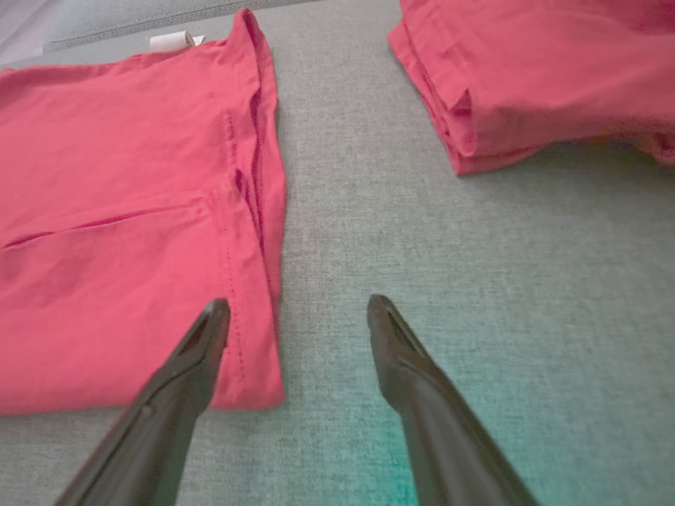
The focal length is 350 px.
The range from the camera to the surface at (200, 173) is 162 mm.
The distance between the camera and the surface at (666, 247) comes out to 140 mm.
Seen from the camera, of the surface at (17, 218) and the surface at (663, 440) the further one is the surface at (17, 218).
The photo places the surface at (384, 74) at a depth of 211 mm.
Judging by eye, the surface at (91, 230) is 140 mm from the camera.
